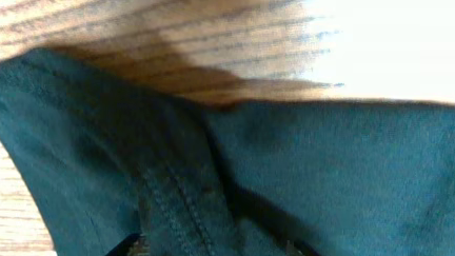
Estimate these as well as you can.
how far till the fingertips are even with the garment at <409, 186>
I need it in cm. -> 3.2
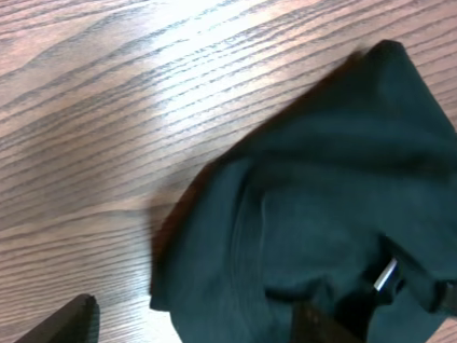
how far till the fingertips are even with the garment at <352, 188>
I need it in cm. -> 15.6
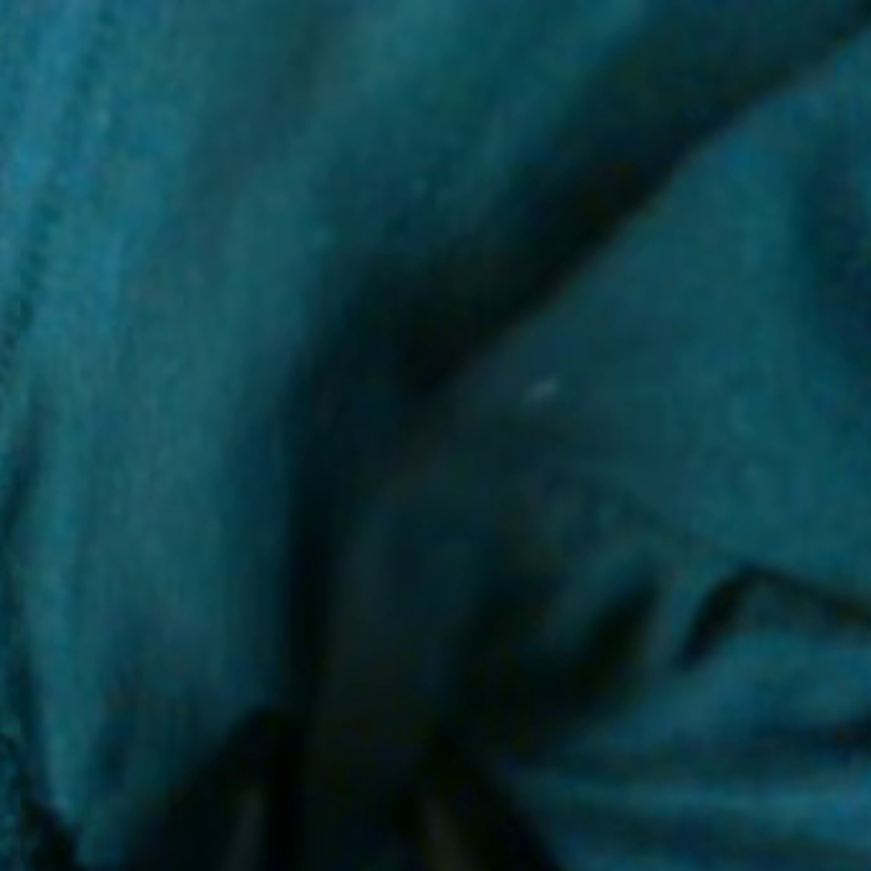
how far till the fingertips are even with the garment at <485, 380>
I need it in cm. -> 1.6
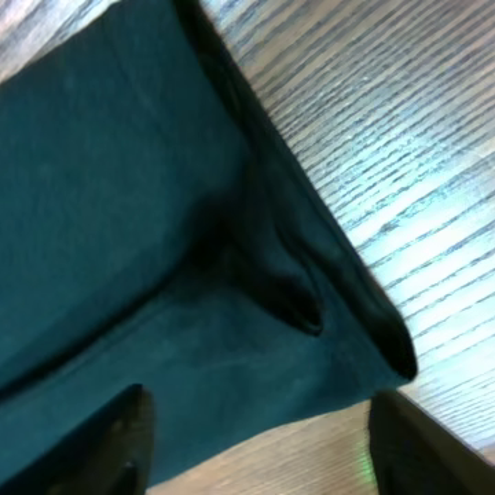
how far till the fingertips are even with the black garment at <94, 248>
I need it in cm. -> 7.1
